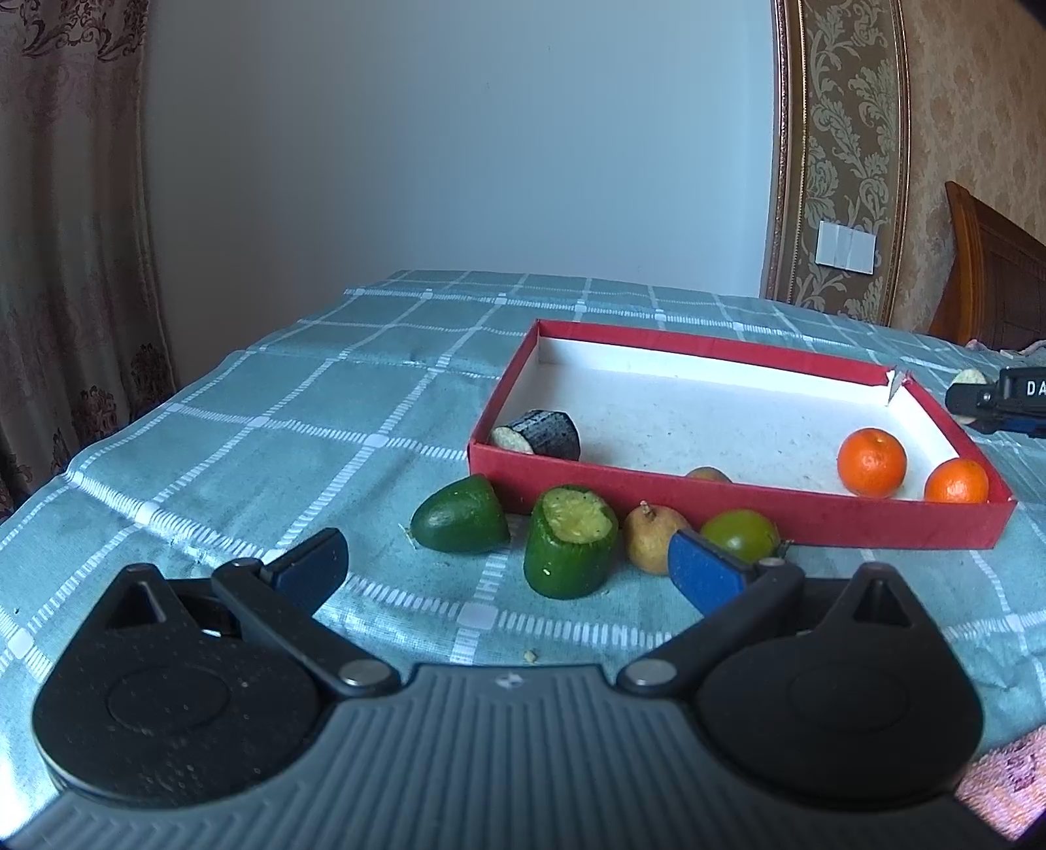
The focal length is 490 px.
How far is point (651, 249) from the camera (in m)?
0.849
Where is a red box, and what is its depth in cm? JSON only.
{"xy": [612, 376], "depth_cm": 35.3}
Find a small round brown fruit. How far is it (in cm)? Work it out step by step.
Location: (648, 529)
Opposite edges: (636, 565), (666, 507)
Size in the image = sqrt((666 - 636)^2 + (565 - 507)^2) = 65 px
Physical size: about 2.6 cm
Depth = focal length * physical size / size in the image = 490 * 2.6 / 65 = 19.6 cm
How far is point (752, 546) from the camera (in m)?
0.160
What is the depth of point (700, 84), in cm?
69.7
